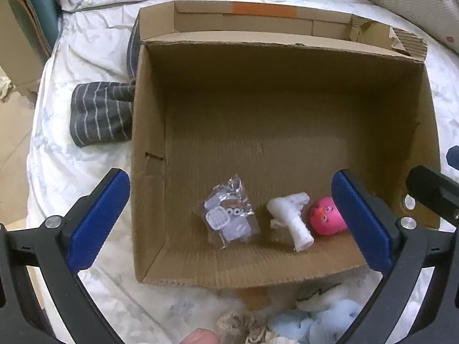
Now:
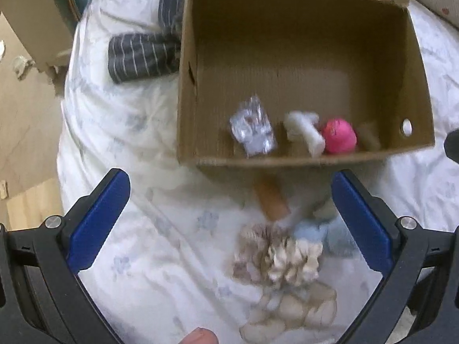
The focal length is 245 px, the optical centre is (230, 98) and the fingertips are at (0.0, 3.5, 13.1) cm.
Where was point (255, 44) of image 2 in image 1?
[236, 106]
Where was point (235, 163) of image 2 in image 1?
[207, 278]
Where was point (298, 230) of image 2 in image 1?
[277, 324]
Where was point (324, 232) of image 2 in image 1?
[305, 330]
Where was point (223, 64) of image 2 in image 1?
[197, 134]
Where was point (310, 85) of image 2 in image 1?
[301, 157]
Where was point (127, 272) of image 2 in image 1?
out of view
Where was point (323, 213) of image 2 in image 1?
[306, 305]
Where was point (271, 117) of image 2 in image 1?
[253, 199]
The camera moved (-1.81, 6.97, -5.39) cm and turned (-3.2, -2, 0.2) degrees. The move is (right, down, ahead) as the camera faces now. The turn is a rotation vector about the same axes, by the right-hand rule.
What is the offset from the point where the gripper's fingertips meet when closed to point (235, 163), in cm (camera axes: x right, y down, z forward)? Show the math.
In image 1: (207, 278)
Lens distortion: too large to triangulate
Depth by eye ≈ 19.4 cm
Right of the camera = (x − centre x) × depth ÷ focal length = (235 − 230) × 19.4 ÷ 245 = 0.4 cm
Down from the camera = (y − centre y) × depth ÷ focal length = (163 − 98) × 19.4 ÷ 245 = 5.1 cm
From the fingertips = (right, down, depth) − fingertips = (0.4, 5.1, 19.4) − (0.0, 3.5, 13.1) = (0.4, 1.6, 6.3) cm
Between the fingers? no
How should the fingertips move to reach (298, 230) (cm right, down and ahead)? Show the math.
In image 1: (277, 324)
Lens distortion: too large to triangulate
Depth by eye ≈ 21.5 cm
Right of the camera ≈ 6.8 cm
Down from the camera ≈ 13.3 cm
From the fingertips = (right, down, depth) − fingertips = (6.8, 13.3, 21.5) − (0.0, 3.5, 13.1) = (6.8, 9.8, 8.4) cm
Between the fingers? no
